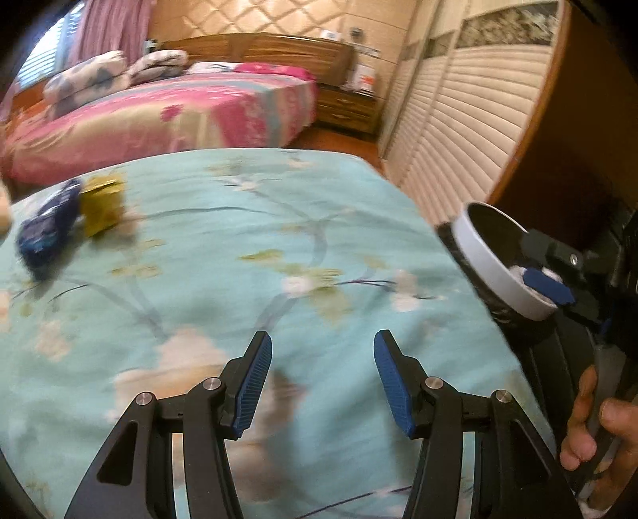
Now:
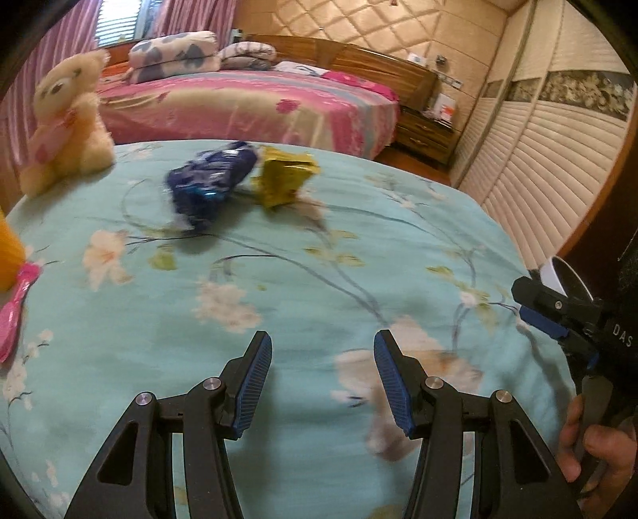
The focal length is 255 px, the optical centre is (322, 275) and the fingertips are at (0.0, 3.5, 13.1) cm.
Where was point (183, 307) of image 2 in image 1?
[31, 345]
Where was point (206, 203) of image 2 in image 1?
[37, 253]
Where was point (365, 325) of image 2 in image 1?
[142, 342]
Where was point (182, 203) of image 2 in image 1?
[25, 258]
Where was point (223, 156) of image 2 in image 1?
[56, 201]
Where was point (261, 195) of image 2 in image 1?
[89, 226]
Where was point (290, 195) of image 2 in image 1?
[109, 218]
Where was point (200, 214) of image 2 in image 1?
[36, 263]
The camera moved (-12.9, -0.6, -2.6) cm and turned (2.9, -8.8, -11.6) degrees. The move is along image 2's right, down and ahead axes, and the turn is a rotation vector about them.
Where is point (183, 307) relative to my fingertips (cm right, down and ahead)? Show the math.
In image 1: (31, 345)
Lens distortion: too large to triangulate
Depth: about 14.3 cm
Right of the camera: about -8.8 cm
Down from the camera: about 2.0 cm
Offset = (right, down, depth) - fingertips = (-8.8, 2.0, 14.3) - (0.0, 3.5, 13.1) = (-8.8, -1.5, 1.2) cm
Between the fingers? no
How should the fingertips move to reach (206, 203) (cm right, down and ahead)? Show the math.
In image 1: (37, 253)
Lens distortion: too large to triangulate
Depth: about 17.1 cm
Right of the camera: about -8.7 cm
Down from the camera: about -5.4 cm
Offset = (right, down, depth) - fingertips = (-8.7, -5.4, 17.1) - (0.0, 3.5, 13.1) = (-8.7, -8.9, 4.0) cm
Between the fingers? no
